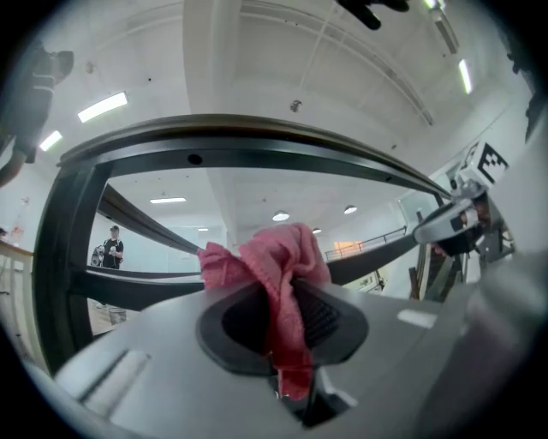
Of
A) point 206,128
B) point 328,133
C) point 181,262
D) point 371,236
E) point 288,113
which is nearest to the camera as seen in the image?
point 206,128

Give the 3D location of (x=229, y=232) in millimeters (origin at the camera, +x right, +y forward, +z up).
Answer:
(-1641, 4401, -687)

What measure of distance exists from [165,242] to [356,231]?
22.375 ft

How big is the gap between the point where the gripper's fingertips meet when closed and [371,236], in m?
6.405

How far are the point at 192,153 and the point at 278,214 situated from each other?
11.646 feet

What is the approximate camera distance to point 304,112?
1.740m

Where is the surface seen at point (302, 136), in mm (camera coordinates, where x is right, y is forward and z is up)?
(42, 180, 119)

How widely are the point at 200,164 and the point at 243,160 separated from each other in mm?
64

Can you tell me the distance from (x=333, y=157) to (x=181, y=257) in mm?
4793

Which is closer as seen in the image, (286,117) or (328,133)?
(328,133)

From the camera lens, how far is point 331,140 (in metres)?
0.195

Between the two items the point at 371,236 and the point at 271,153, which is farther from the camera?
the point at 371,236

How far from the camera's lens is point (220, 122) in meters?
0.148

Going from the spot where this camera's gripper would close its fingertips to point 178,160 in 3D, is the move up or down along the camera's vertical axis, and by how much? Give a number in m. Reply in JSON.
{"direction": "up", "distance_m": 0.128}

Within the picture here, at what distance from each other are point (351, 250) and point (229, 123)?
7.056m

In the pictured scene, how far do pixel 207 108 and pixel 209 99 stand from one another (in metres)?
0.087

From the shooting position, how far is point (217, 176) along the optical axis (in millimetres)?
1833

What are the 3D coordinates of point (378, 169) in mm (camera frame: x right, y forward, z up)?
(229, 233, 98)

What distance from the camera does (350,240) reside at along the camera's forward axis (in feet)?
19.178

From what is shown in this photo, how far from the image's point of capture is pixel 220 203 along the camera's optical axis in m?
2.479

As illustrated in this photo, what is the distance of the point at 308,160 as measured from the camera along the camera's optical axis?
198 millimetres

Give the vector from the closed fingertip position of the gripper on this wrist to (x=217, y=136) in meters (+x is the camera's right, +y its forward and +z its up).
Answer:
(-0.085, 0.038, 0.155)

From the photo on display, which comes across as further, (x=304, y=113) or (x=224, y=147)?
(x=304, y=113)

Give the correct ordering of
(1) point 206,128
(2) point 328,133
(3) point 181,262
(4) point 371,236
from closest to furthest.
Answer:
(1) point 206,128 → (2) point 328,133 → (3) point 181,262 → (4) point 371,236

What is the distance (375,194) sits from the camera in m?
4.354

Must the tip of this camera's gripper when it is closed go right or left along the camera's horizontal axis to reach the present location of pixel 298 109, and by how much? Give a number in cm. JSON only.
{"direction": "right", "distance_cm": 33.3}

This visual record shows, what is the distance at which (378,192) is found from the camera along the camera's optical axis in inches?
168.50
